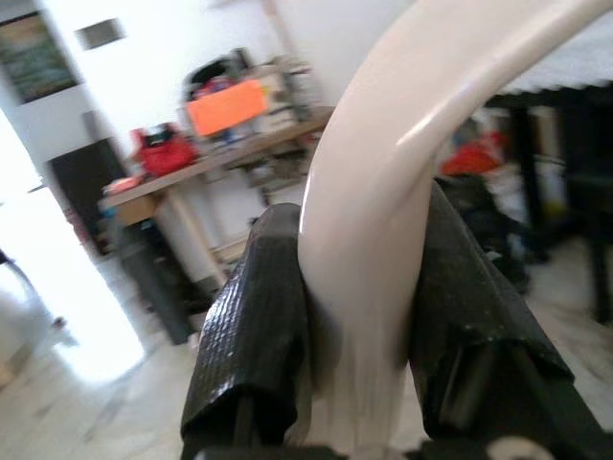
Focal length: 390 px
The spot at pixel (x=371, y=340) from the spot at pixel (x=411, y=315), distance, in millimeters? about 8mm
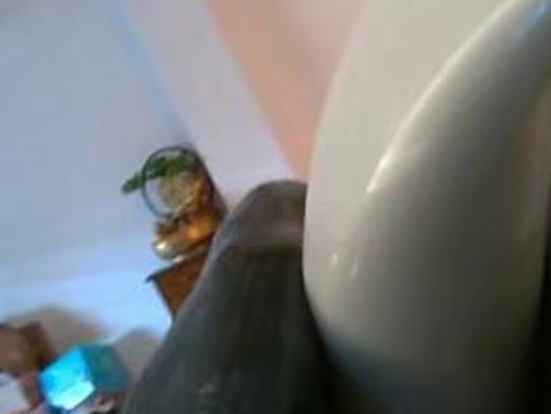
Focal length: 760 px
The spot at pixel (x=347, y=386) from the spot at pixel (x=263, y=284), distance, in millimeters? about 11mm
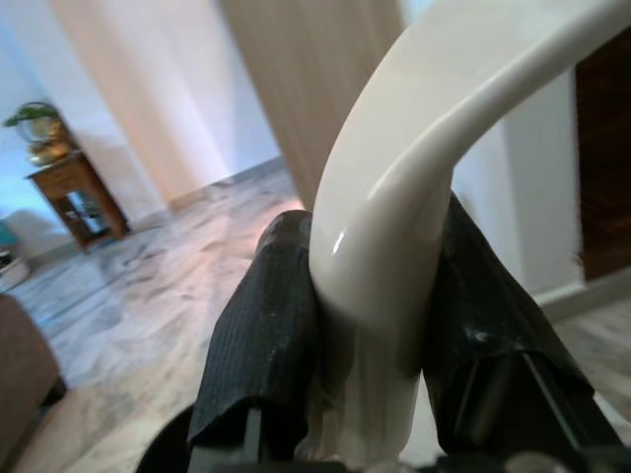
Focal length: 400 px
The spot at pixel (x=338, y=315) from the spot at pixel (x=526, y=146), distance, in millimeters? about 840mm
